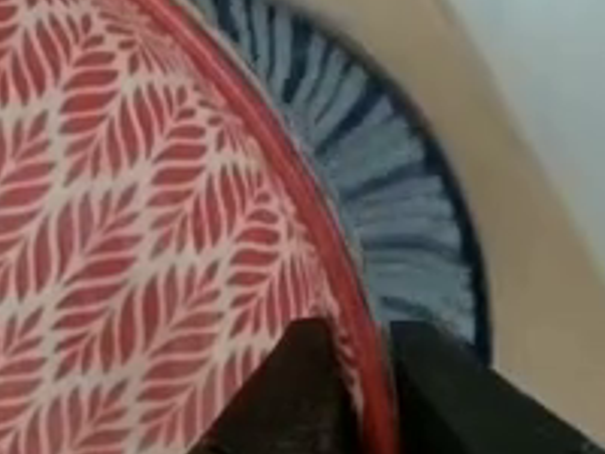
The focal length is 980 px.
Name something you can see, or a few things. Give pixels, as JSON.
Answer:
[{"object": "blue striped bowl", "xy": [373, 174]}]

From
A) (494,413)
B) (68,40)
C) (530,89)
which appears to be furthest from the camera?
(530,89)

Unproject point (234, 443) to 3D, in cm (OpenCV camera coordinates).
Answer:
(-0.5, 1.6, 7.5)

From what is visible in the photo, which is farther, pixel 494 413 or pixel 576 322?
pixel 576 322

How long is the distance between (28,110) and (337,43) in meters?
0.093

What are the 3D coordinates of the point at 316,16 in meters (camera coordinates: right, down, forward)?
(0.003, -0.044, 0.206)

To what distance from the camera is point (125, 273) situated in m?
0.124

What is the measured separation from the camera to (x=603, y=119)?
347 mm

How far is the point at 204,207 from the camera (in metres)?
0.119

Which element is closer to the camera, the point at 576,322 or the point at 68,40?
the point at 68,40

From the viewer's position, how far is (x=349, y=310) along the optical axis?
89 mm

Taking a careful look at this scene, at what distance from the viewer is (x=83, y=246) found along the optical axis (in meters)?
0.125

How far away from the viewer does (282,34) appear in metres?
0.203

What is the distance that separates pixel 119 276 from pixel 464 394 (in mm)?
54

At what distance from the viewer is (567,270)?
0.700 feet

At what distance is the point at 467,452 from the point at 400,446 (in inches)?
0.58

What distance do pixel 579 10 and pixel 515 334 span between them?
0.561ft

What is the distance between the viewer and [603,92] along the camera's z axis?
34.6 cm
